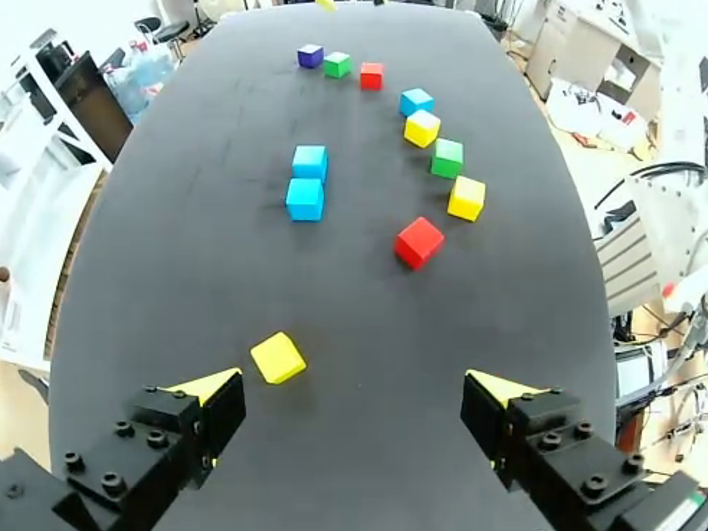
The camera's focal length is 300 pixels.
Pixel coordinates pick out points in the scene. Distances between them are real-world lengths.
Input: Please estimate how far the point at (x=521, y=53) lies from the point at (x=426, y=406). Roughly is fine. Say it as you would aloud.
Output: two hundred eighty-one centimetres
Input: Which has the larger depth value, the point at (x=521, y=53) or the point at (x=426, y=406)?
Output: the point at (x=521, y=53)
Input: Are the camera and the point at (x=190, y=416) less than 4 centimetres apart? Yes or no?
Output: no
